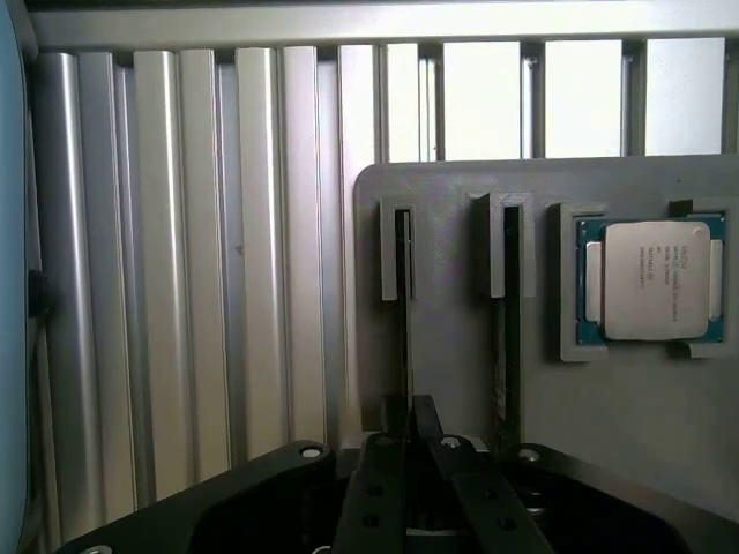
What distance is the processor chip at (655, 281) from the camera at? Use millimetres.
158 mm

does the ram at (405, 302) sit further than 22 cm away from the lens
No

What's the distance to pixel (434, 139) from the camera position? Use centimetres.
18.1 cm

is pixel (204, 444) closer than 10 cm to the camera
No

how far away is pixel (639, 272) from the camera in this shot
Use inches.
6.2 in

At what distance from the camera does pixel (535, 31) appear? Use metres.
0.176 m

